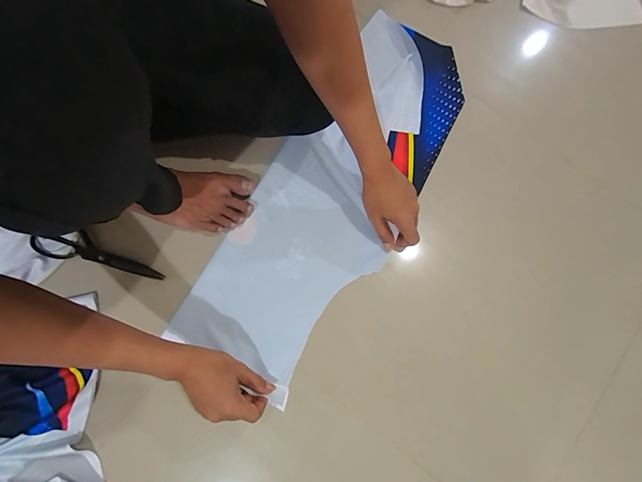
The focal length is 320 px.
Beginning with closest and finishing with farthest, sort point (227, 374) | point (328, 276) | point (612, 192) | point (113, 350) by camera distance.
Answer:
point (113, 350)
point (227, 374)
point (328, 276)
point (612, 192)

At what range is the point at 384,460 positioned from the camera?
51.8 cm

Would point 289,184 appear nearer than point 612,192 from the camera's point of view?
Yes

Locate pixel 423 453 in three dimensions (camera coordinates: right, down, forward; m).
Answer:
(0.162, 0.338, 0.511)

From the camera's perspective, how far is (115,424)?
48.9 cm

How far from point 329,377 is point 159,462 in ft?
0.93

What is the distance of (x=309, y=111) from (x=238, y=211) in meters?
0.20

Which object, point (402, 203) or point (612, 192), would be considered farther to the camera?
point (612, 192)

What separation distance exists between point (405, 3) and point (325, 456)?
863 millimetres

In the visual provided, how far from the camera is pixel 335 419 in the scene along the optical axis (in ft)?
1.73

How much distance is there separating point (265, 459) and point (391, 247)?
15.76 inches

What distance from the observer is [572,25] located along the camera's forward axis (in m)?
0.70

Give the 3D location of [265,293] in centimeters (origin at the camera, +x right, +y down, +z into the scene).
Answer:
(-9.5, 8.9, 54.4)

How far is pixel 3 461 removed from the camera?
1.510ft

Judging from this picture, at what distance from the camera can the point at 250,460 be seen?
0.50 metres

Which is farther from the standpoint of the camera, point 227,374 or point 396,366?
point 396,366

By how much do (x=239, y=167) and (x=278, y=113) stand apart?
155 millimetres

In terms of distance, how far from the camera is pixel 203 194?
52.4 centimetres

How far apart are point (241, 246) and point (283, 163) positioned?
0.17 metres

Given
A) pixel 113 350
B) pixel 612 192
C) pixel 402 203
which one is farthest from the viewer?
pixel 612 192

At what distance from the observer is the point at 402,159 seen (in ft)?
1.99

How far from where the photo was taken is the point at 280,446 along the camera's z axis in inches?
20.39

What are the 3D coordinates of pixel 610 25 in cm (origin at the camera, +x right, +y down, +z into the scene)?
(62.0, -46.1, 70.9)
